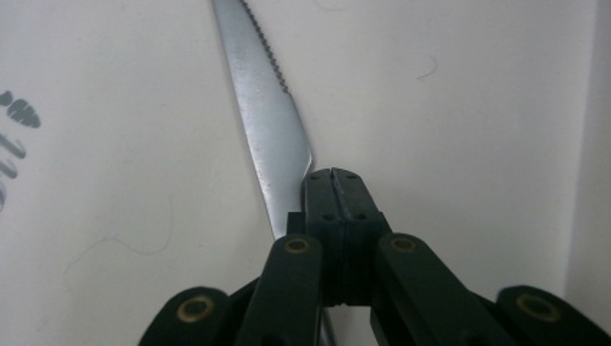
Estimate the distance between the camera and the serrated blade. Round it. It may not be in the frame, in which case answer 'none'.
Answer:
Roughly 12 centimeters.
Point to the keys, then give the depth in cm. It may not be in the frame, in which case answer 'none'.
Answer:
none
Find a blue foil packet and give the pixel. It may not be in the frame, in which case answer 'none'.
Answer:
none
